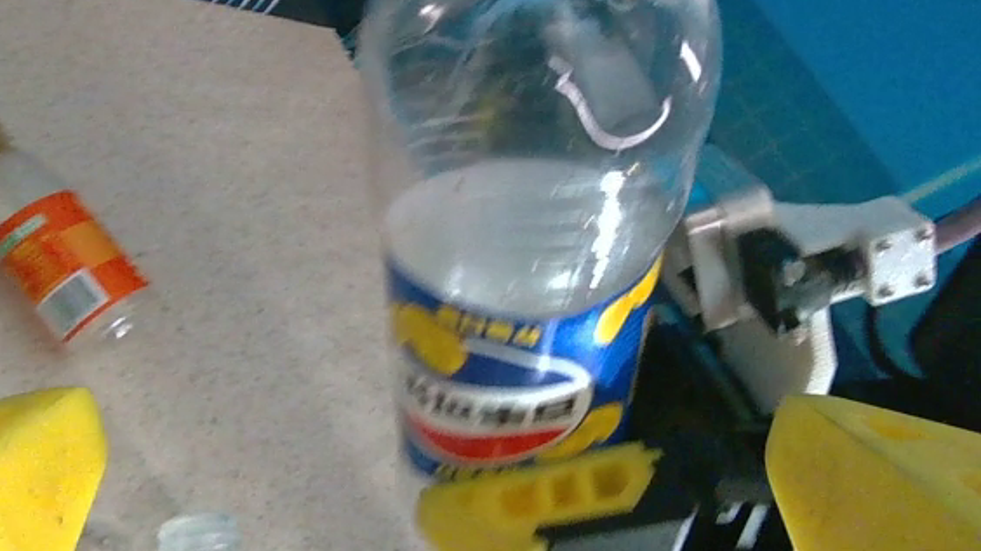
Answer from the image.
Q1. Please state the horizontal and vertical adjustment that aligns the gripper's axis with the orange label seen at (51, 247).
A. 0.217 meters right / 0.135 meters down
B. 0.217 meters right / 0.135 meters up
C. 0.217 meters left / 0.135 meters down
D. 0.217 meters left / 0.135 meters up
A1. C

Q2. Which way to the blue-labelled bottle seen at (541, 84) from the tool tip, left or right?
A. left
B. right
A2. B

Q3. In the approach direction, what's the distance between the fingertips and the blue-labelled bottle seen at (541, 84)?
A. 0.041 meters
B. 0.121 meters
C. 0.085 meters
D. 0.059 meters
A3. A

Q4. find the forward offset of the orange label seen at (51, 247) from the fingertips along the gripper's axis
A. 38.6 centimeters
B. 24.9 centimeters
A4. B

